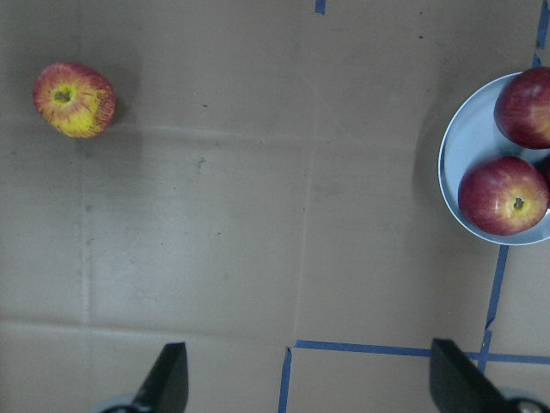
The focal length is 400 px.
lateral correction for the apple @ (75, 98) = Left
distance, fingertips to the plate @ (473, 138) = 14.1 inches
range to the apple @ (75, 98) = 14.5 inches
Vertical direction from the gripper's centerline to the apple @ (75, 98) in wrist view = Up
